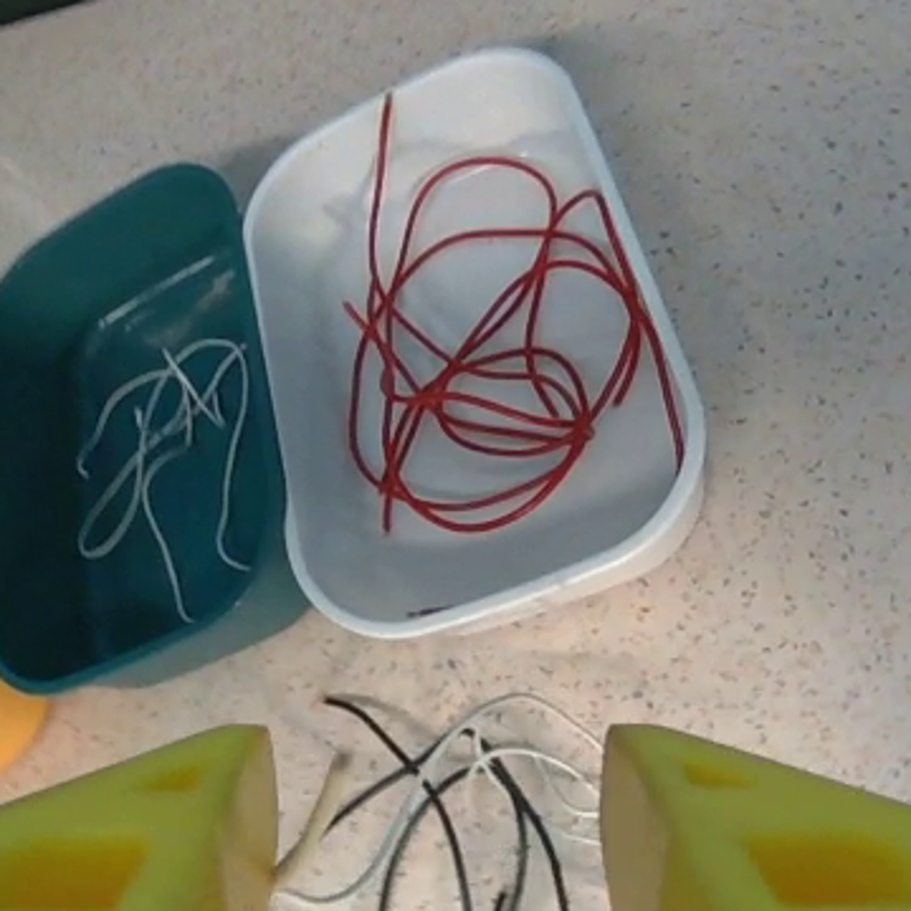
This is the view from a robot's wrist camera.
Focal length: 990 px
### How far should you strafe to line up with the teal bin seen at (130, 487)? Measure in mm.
154 millimeters to the left

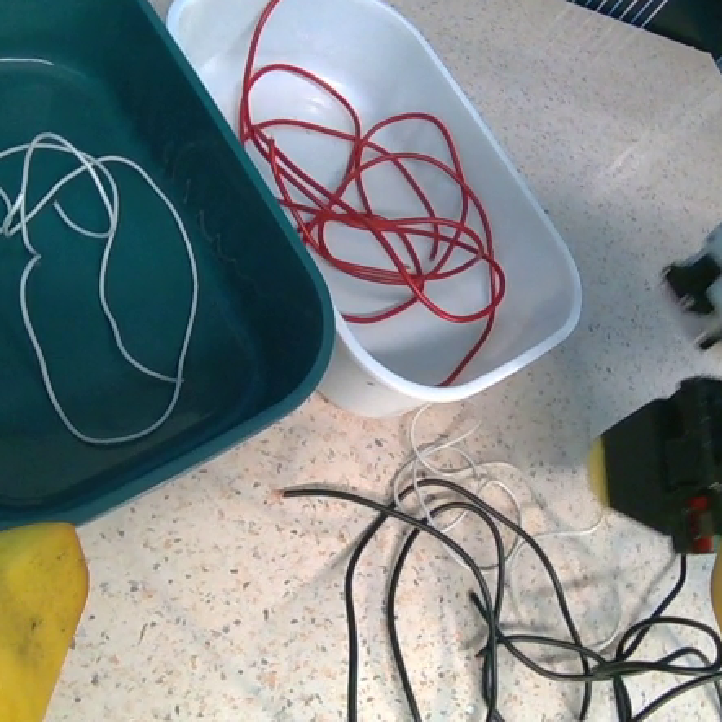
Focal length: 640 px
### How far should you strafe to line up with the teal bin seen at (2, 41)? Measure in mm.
190 millimeters to the left

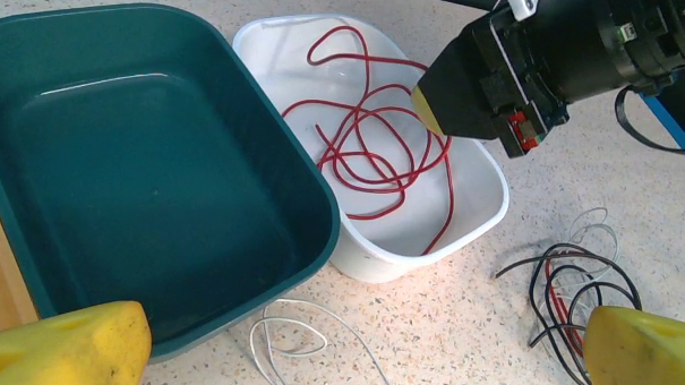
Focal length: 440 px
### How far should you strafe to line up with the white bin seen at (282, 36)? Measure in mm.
76 millimeters to the left

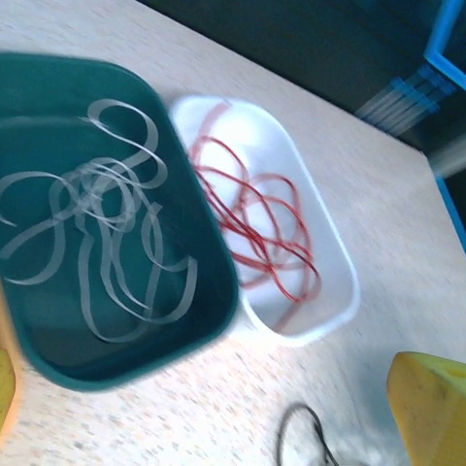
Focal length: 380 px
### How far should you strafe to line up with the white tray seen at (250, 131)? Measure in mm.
57 millimeters to the right

